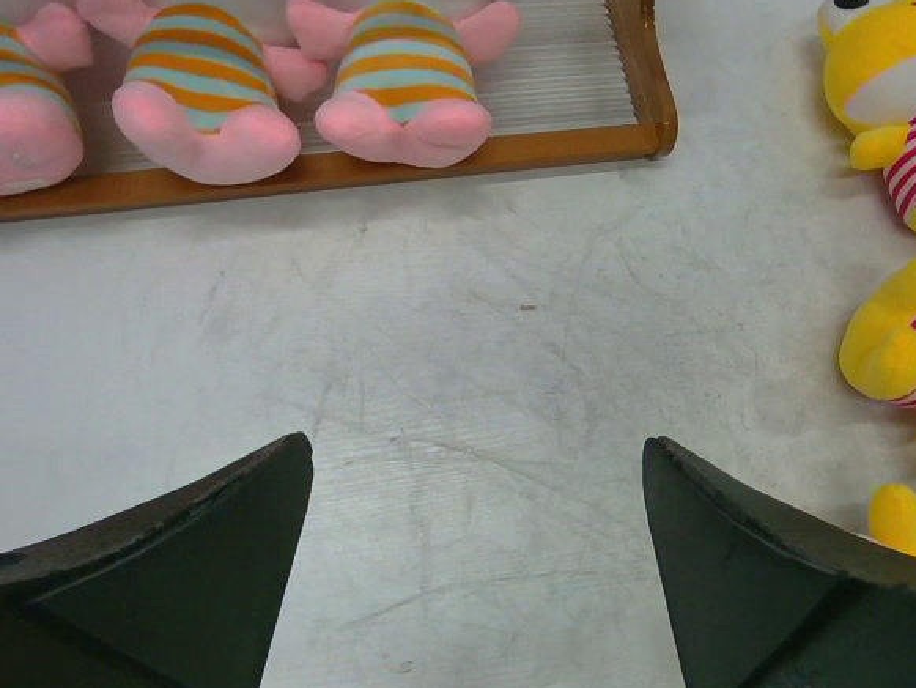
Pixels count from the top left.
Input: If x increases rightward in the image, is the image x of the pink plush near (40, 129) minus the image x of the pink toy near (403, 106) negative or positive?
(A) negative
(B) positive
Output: A
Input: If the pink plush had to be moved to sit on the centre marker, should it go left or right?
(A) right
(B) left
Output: A
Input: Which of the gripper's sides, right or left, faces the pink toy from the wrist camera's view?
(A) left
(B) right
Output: A
